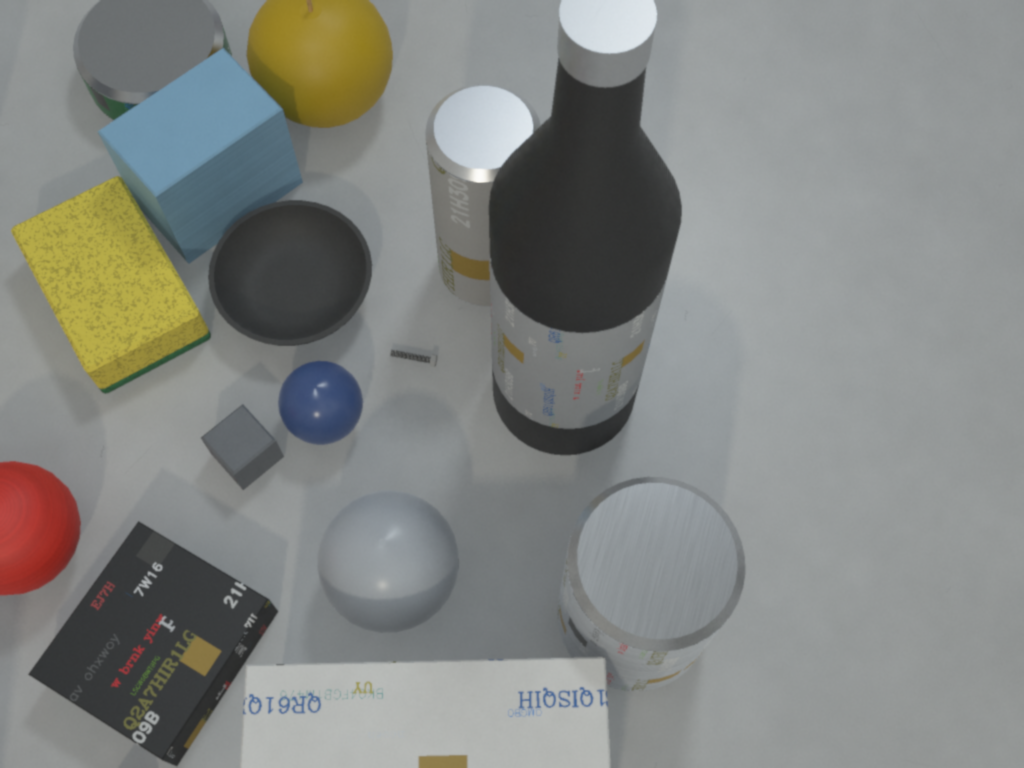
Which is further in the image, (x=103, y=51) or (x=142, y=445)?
(x=103, y=51)

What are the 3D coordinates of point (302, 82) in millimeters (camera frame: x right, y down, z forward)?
(-112, -161, 665)

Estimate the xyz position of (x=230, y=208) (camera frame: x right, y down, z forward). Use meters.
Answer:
(-0.153, -0.095, 0.675)

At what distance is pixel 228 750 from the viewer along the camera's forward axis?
588 mm

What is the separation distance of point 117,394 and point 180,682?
0.167m

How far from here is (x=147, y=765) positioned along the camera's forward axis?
585 millimetres

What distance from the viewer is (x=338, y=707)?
51.5cm

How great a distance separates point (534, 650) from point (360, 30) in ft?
1.109

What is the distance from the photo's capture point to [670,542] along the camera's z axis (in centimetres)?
51.5

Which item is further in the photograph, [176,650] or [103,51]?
[103,51]

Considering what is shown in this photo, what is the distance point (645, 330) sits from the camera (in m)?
0.536

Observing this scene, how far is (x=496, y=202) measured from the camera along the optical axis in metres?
0.481

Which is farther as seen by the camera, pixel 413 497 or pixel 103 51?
pixel 103 51

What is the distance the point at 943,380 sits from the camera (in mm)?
664

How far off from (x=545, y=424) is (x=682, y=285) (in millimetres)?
131

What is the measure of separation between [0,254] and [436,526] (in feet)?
1.004

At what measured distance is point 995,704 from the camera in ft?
1.963
